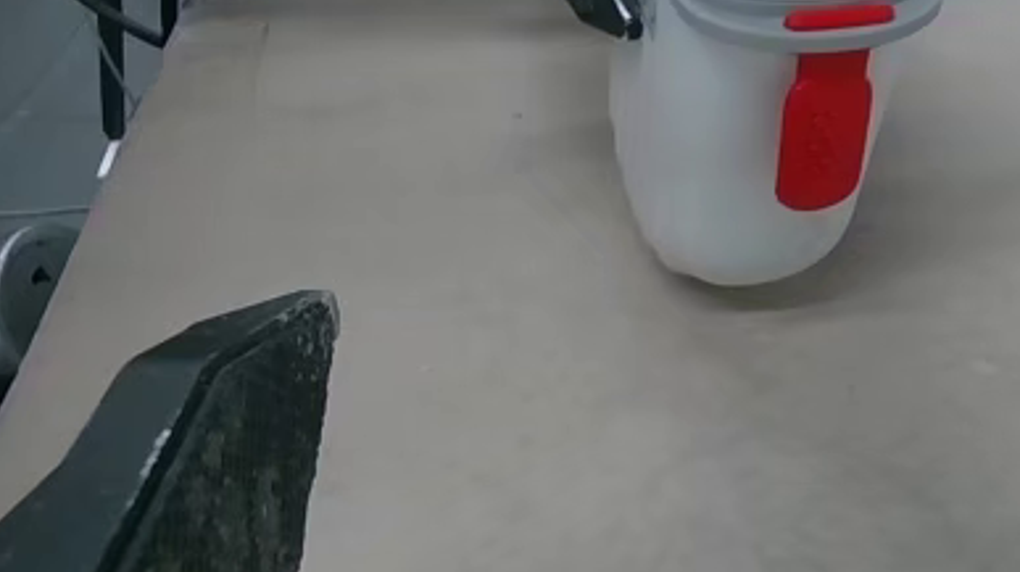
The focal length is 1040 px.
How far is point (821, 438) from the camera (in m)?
0.183
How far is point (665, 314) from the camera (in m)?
0.208
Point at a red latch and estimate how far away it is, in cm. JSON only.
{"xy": [823, 125], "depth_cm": 16.5}
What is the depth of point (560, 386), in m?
0.195
